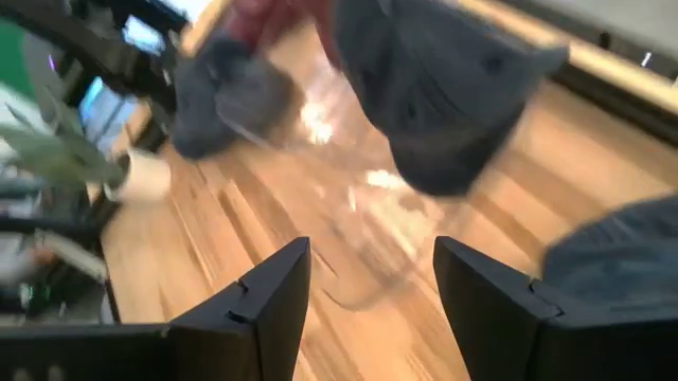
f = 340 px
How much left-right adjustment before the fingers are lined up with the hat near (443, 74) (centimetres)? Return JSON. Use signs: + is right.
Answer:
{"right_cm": 4.6}
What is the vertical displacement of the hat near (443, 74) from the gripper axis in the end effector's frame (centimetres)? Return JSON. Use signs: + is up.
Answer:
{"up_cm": 5.0}
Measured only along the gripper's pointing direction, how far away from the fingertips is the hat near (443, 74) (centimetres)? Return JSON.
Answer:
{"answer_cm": 11.3}
